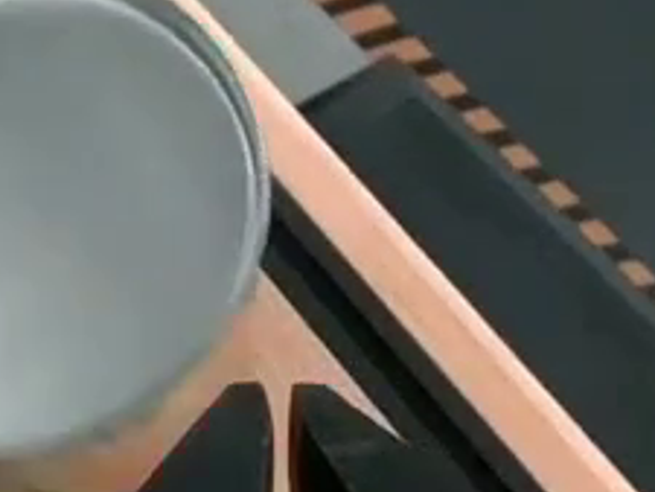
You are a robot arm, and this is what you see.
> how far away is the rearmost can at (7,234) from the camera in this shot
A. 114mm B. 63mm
A. 114mm
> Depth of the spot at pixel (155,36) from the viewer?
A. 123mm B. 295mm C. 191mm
A. 123mm
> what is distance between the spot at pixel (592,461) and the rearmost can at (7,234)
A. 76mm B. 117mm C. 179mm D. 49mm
C. 179mm
